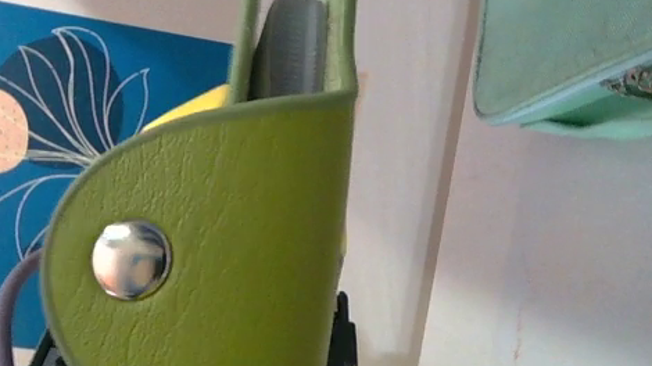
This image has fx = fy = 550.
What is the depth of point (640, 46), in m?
0.256
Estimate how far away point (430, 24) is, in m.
0.696
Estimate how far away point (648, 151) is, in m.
0.356
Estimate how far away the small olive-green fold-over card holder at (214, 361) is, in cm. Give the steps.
Real span ≈ 3.4 cm
Opposite edges: (71, 188), (343, 221)
Span in the image = sqrt((343 - 71)^2 + (221 - 188)^2) = 274 px
Distance from the camera = focal length * real span / span in the image = 550 * 3.4 / 274 = 6.8 cm
